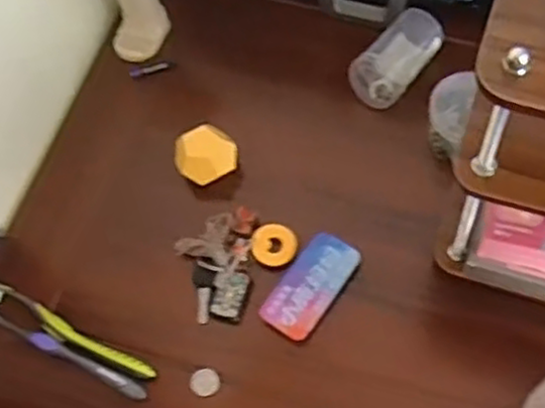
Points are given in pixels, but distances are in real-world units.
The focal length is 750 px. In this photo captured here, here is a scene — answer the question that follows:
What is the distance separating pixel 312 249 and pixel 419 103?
6.93 inches

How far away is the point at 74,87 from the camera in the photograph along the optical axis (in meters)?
0.769

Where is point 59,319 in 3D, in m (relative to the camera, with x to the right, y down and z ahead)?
(-0.183, 0.100, 0.661)

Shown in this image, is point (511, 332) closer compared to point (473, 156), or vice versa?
point (473, 156)

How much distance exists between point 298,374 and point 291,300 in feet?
0.203

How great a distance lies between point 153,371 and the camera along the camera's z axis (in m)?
0.635

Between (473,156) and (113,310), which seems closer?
(473,156)

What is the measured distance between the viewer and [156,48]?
2.523ft

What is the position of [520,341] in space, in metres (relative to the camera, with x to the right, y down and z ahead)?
(0.216, 0.120, 0.636)

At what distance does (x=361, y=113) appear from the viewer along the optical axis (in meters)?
0.722

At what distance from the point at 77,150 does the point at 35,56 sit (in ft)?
0.320

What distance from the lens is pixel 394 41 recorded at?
0.747 m

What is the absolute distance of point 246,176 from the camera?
0.726 m

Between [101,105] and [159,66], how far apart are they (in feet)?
0.231

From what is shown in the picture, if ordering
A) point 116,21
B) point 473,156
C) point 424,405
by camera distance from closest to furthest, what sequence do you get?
1. point 473,156
2. point 424,405
3. point 116,21

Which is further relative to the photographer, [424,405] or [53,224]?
[53,224]

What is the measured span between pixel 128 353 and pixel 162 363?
30mm

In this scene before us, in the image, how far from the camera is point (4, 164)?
0.708m

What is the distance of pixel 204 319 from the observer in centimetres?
65.2

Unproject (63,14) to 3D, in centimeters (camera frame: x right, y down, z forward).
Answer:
(-19.8, -18.0, 73.6)

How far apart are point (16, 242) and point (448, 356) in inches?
16.11

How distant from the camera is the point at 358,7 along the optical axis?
29.50 inches

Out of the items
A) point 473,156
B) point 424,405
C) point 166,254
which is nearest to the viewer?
point 473,156
